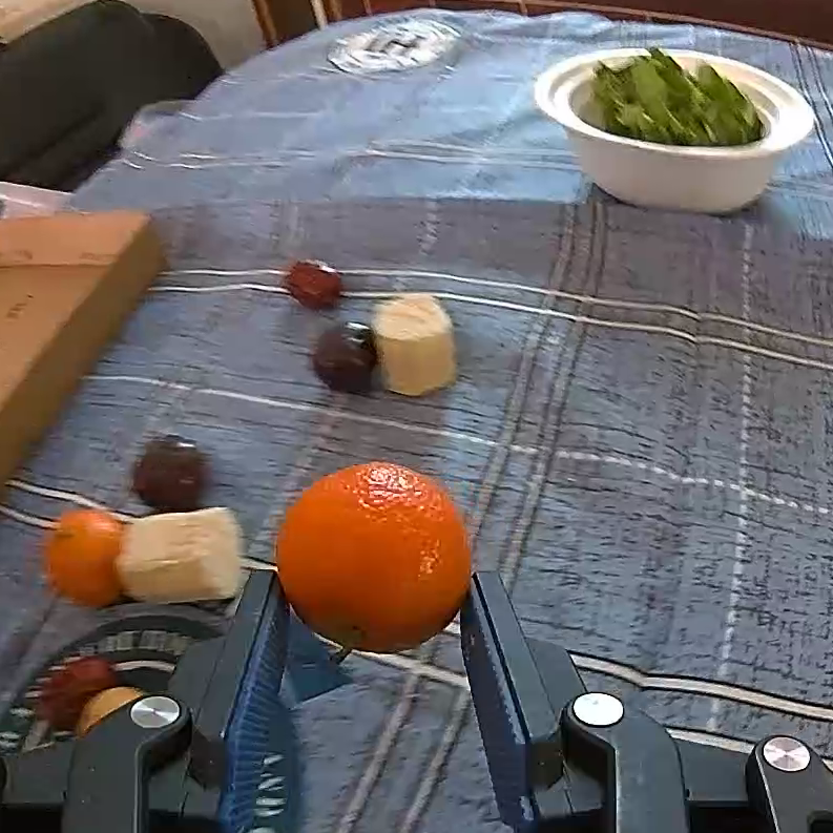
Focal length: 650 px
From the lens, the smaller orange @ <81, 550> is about 202 mm away.
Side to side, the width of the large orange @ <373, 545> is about 34 mm.
